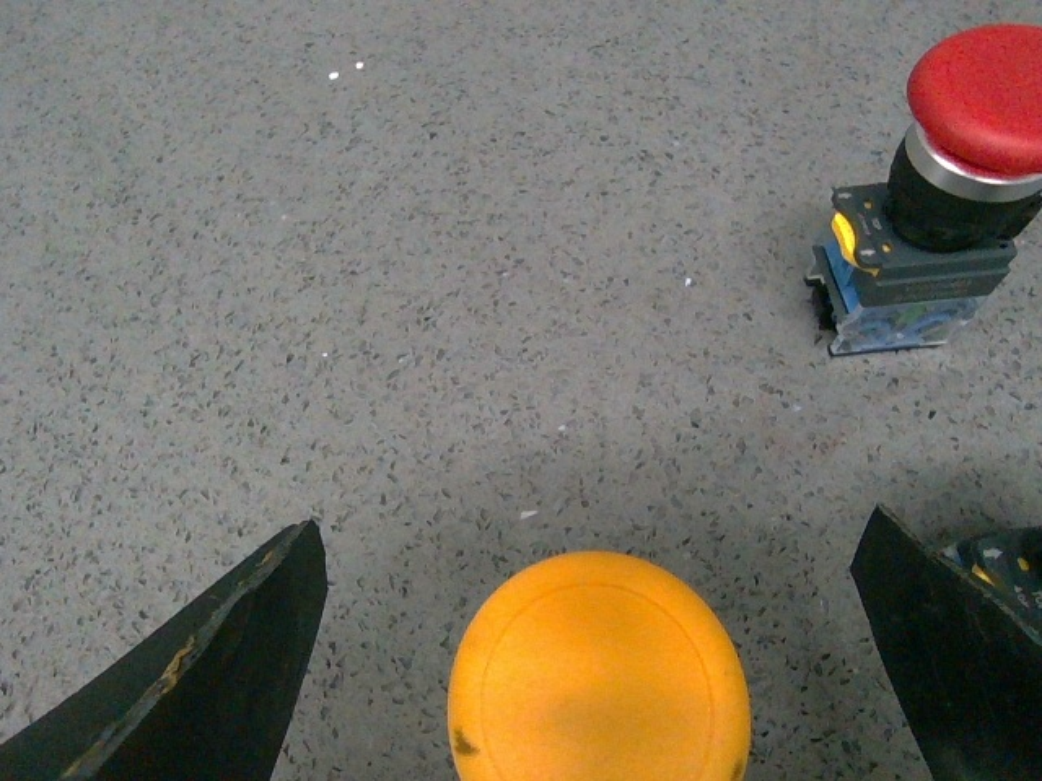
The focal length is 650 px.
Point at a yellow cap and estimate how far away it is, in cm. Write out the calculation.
Location: (598, 674)
Edges: (455, 666), (739, 666)
Span in pixels = 739 - 455 = 284 px
Actual span ~ 3.6 cm
Depth = focal length * actual span / span in pixels = 650 * 3.6 / 284 = 8.2 cm
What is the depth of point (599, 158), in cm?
23.0
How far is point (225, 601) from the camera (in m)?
0.078
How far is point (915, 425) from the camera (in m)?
0.172
